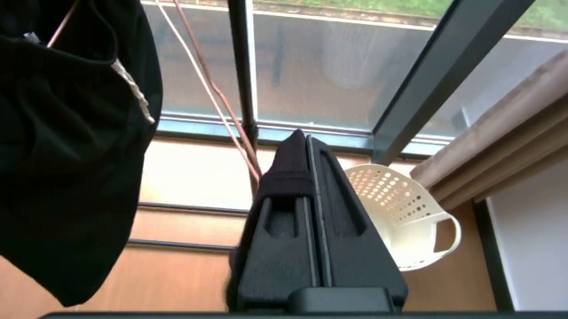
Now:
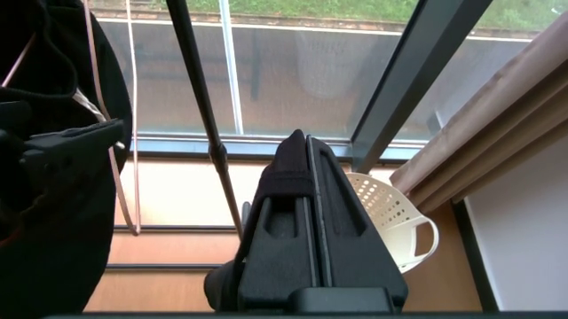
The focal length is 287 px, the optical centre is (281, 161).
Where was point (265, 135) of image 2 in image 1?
[286, 122]
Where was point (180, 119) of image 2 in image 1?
[202, 101]
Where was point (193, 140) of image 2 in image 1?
[213, 123]
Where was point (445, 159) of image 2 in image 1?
[471, 156]
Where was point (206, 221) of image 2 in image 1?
[223, 205]
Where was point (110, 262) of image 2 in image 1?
[132, 237]
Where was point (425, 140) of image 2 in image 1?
[450, 137]
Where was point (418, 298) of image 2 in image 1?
[432, 295]
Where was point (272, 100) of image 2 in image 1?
[296, 87]
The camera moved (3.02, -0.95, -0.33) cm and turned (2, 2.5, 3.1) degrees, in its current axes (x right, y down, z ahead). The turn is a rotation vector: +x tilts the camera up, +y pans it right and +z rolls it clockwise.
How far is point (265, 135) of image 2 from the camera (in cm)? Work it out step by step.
Same point in image 1: (286, 122)
Lens distortion: small
Corrected for the turn = (286, 122) rotated by (-2, -2.5, -3.1) degrees = (272, 132)
Shift in x = 272 − 265 = 7 px, too small to triangulate
Estimated depth ≈ 143.2 cm
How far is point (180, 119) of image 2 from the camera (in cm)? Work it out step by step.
Same point in image 1: (202, 101)
Lens distortion: small
Corrected for the turn = (202, 101) rotated by (-2, -2.5, -3.1) degrees = (186, 115)
Shift in x = 186 − 180 = 6 px, too small to triangulate
Estimated depth ≈ 134.3 cm
